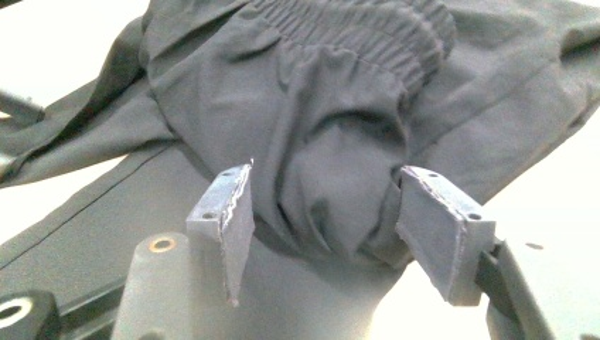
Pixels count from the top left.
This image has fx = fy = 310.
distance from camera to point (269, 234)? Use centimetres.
16.2
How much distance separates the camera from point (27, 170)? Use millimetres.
196
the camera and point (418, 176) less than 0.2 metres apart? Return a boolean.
true
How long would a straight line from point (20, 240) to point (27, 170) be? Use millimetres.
49
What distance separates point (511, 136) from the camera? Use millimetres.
161
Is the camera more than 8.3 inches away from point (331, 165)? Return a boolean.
false
